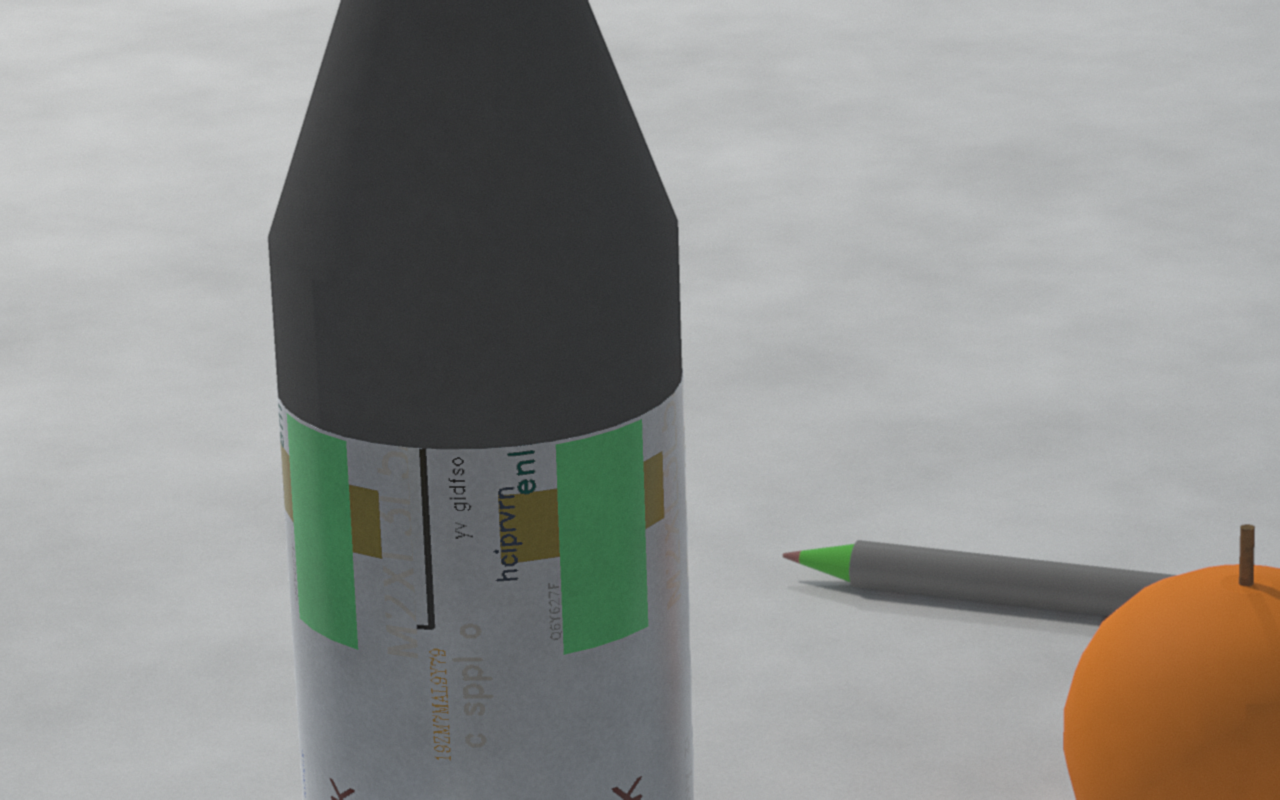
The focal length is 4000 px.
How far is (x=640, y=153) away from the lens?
57.3 centimetres

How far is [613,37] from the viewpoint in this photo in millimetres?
1216

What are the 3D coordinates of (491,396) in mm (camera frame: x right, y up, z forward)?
(-21, 0, 561)

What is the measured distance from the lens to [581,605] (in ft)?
1.888

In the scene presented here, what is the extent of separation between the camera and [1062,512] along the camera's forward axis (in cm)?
84.2

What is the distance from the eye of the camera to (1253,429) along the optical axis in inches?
34.85

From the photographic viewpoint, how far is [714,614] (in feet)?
2.614

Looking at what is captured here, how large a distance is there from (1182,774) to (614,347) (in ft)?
0.455

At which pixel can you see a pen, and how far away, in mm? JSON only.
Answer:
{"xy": [979, 576], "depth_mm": 793}

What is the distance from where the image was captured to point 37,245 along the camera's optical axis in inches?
40.83

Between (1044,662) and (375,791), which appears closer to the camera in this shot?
(375,791)

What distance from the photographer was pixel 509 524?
0.567 m

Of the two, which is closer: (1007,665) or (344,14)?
(344,14)

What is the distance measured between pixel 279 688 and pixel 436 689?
0.197 m

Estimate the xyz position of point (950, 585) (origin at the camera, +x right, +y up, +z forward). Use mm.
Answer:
(62, -37, 796)

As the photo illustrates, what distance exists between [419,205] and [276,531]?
0.298 meters

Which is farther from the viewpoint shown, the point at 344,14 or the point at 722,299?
the point at 722,299

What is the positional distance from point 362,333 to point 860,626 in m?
0.248
